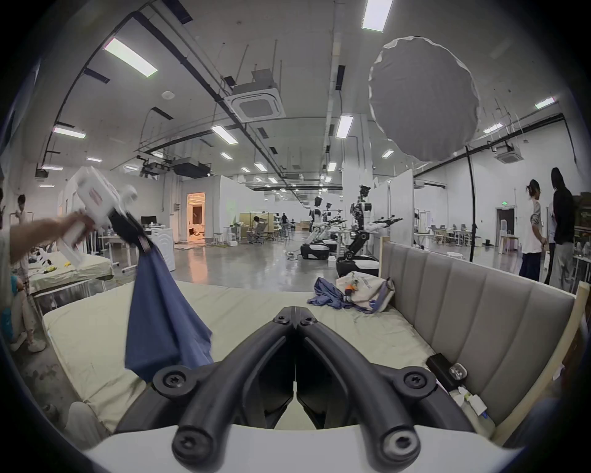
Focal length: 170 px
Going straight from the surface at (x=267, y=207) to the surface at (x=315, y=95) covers 198 inches.
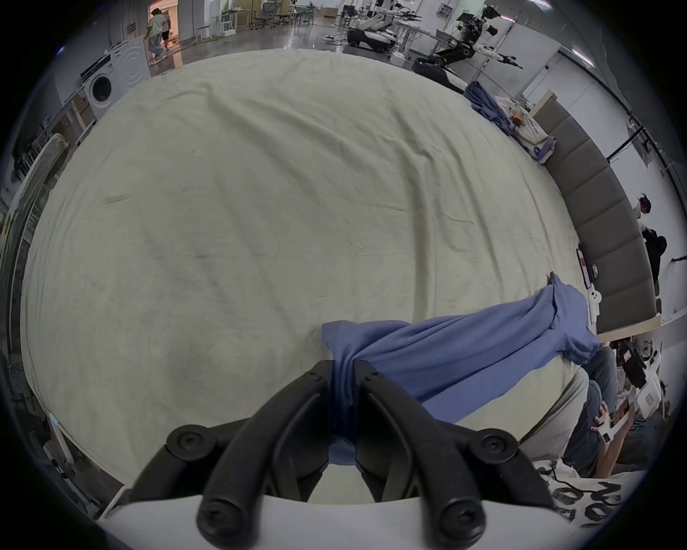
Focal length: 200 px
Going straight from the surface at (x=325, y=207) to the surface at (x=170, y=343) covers 8 inches.
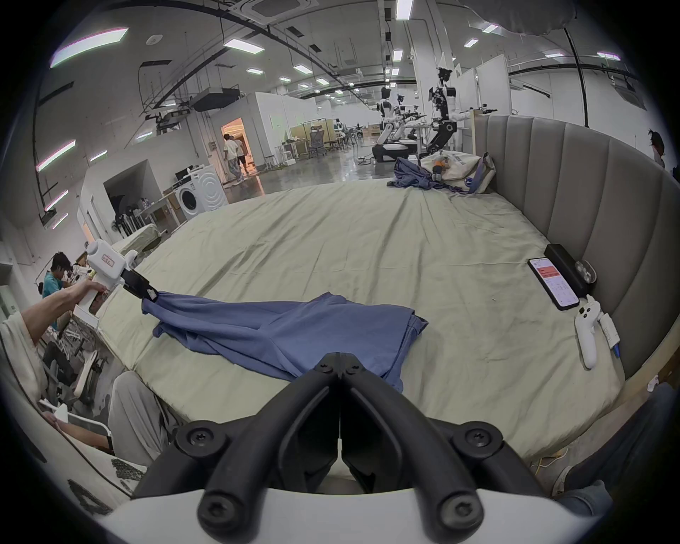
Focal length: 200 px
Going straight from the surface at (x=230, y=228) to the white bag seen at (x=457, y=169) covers 41 inches.
